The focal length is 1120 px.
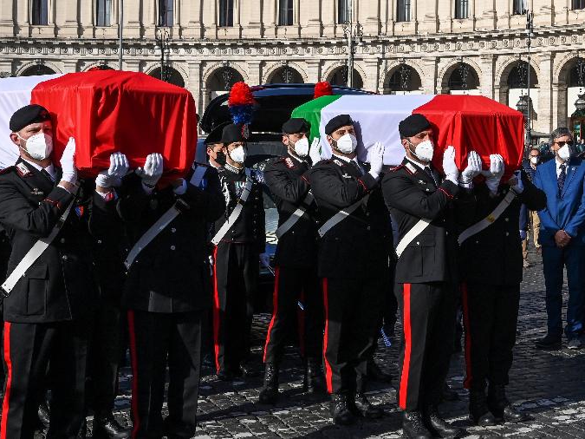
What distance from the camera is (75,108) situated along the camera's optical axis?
547cm

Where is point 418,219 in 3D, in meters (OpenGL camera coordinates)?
(0.73, 0.00, -6.55)

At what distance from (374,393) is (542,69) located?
4559 centimetres

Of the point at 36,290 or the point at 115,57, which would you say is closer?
the point at 36,290

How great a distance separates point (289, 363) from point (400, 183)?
275 cm

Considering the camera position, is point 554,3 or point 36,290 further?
point 554,3

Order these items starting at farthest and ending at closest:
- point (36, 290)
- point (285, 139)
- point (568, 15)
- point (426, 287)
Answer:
point (568, 15), point (285, 139), point (426, 287), point (36, 290)

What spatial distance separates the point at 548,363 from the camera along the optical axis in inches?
355

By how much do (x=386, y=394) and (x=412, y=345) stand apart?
1.28 metres

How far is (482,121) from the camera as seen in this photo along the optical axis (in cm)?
674

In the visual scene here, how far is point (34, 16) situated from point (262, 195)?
50.6 metres

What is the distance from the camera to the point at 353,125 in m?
6.95

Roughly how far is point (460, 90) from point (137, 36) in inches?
645

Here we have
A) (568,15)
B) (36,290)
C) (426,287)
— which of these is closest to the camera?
(36,290)

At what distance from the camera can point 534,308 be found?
476 inches

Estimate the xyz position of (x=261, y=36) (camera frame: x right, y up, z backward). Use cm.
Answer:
(-158, 927, -5670)

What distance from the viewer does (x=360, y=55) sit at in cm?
5490

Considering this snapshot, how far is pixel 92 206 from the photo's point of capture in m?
5.46

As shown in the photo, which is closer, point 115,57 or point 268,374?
point 268,374

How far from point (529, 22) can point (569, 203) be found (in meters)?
36.0

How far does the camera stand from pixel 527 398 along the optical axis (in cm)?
768

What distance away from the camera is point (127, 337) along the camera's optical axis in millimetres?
6024

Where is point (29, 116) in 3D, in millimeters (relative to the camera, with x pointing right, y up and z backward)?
(-1250, 489, -5307)
